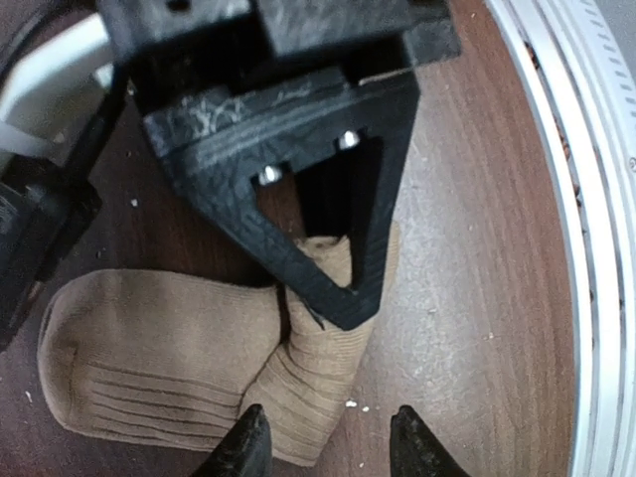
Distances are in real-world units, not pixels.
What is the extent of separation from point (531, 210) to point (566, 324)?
0.065 meters

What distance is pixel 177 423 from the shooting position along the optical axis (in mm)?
118

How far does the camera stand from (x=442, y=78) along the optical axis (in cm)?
14.4

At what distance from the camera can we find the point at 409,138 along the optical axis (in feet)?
0.274

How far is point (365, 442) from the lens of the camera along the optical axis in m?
0.129

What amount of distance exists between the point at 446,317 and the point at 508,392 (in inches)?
2.17

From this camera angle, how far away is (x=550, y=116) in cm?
15.0

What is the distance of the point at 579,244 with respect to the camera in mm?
146

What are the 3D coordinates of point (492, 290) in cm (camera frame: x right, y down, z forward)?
(7.5, 1.9, 13.9)

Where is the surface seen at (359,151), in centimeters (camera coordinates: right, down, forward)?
(0.9, -2.7, 9.0)

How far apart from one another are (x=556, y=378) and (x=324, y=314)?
138mm

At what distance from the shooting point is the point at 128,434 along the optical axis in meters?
0.115

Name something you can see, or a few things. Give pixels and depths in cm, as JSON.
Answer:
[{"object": "tan sock", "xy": [149, 358], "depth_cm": 11.8}]

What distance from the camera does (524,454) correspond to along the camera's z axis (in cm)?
13.7

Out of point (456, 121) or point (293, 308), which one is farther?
point (456, 121)

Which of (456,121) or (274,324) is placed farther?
(456,121)

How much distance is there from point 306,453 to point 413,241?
98 millimetres

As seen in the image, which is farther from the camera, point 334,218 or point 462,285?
point 462,285
